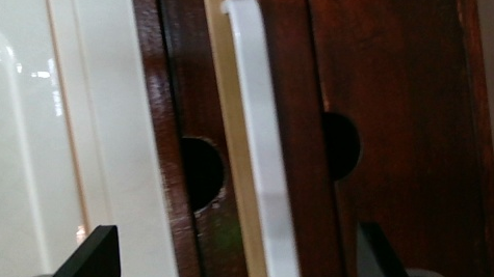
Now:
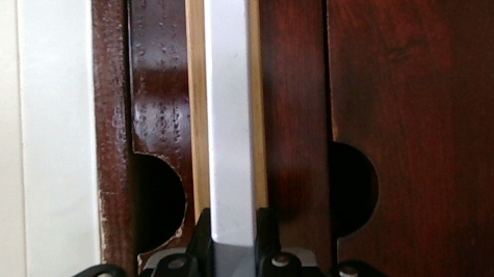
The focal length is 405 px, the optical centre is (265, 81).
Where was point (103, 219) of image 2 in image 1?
[166, 189]
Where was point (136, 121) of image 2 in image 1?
[182, 114]
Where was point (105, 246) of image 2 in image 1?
[170, 209]
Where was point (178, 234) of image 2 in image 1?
[223, 192]
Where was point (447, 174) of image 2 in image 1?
[408, 125]
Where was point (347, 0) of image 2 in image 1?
[326, 7]
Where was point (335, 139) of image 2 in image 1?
[327, 110]
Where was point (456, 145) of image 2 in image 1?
[412, 104]
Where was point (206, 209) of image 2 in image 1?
[242, 170]
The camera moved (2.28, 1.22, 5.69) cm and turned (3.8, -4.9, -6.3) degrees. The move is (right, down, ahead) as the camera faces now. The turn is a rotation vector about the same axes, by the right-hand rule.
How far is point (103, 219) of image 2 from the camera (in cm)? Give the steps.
Same point in image 1: (166, 189)
Lens distortion: small
With the camera's turn undone = (166, 189) rotated by (-3.8, 4.9, 6.3) degrees = (188, 206)
Disparity in x = 188 - 103 = 85 px
Pixels from centre = 188 - 265 = -77 px
Depth = (focal length · move right - pixels from centre · move ahead) / disparity = (405 · 2.28 - (-77) · 5.69) / 85 = (923.4 - (-438.13)) / 85 = 1361.53 / 85 = 16.0 cm
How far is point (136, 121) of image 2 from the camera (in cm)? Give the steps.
Same point in image 1: (182, 114)
Lens distortion: small
With the camera's turn undone = (182, 114) rotated by (-3.8, 4.9, 6.3) degrees = (213, 133)
Disparity in x = 213 - 136 = 77 px
Pixels from centre = 213 - 265 = -52 px
Depth = (focal length · move right - pixels from centre · move ahead) / disparity = (405 · 2.28 - (-52) · 5.69) / 77 = (923.4 - (-295.88)) / 77 = 1219.28 / 77 = 15.8 cm
